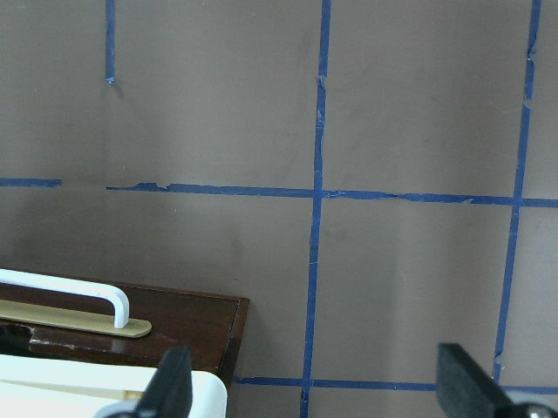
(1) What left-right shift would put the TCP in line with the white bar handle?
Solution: 0.176 m left
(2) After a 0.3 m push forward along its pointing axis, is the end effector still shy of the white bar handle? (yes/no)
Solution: No
